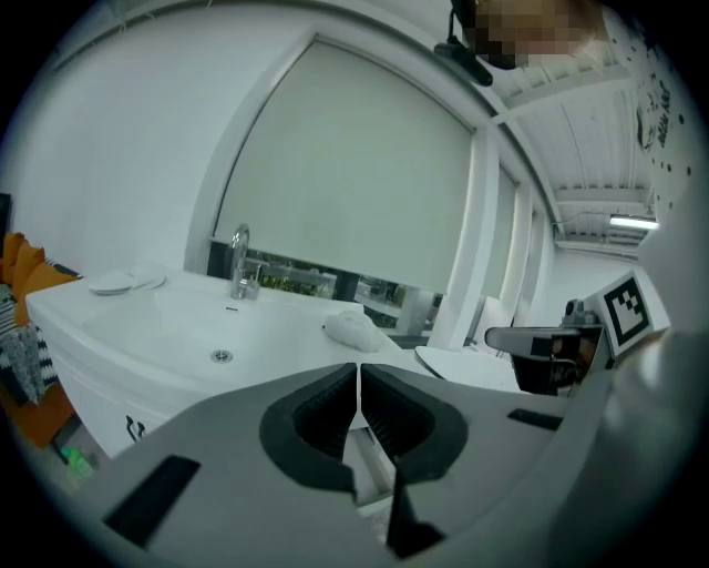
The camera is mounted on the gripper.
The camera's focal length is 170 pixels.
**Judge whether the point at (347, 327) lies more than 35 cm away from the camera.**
yes

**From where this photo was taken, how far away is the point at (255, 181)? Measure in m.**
around 0.65 m

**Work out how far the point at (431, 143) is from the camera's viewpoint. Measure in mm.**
around 925 mm

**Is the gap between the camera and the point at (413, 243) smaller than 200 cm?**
yes

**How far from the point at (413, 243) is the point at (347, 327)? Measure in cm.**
around 77 cm

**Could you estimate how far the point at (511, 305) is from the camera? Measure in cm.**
around 146 cm

